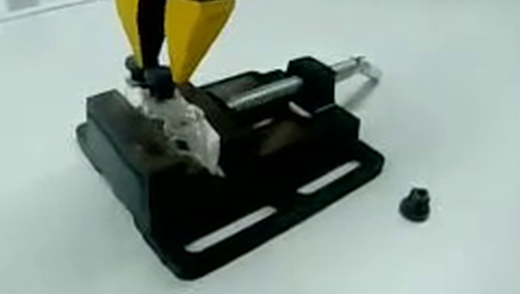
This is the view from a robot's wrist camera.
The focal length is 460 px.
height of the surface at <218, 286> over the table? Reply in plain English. It's 0.00 m up.
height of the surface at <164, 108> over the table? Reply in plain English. Its height is 0.05 m.
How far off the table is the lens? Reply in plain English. It's 0.18 m up.
